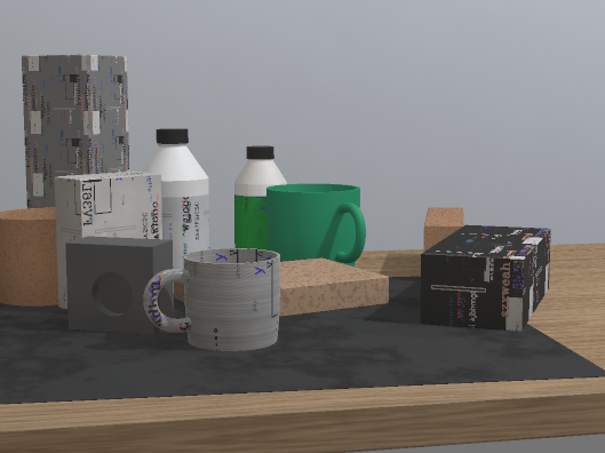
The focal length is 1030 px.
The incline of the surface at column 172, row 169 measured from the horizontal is 55 degrees.
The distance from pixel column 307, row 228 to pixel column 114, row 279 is 10.4 inches.
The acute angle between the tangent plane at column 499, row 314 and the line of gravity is 0 degrees.
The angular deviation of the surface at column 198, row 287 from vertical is 1 degree.
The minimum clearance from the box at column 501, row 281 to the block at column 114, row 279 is 7.8 inches.
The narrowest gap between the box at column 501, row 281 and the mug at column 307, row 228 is 3.6 inches.
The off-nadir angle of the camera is 82 degrees.
